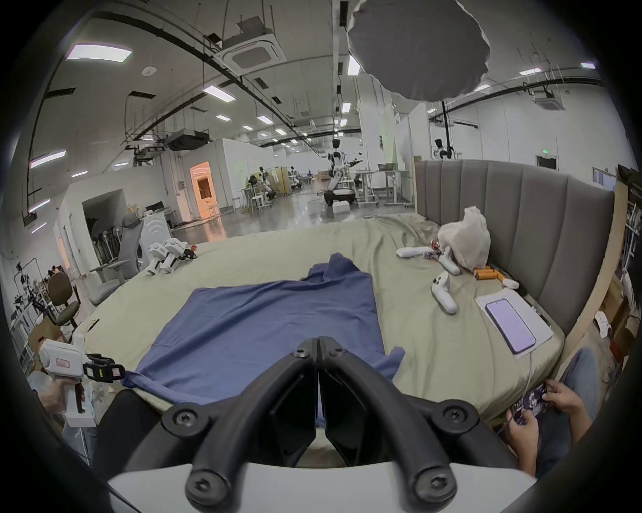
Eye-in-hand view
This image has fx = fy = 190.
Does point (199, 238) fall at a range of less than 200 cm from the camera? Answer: no
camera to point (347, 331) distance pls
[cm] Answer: 39.1 cm
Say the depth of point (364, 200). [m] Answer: 4.162 m
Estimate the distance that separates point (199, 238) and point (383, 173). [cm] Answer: 482.4 cm
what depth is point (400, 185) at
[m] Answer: 4.016 m
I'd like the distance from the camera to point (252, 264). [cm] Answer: 79.2 cm
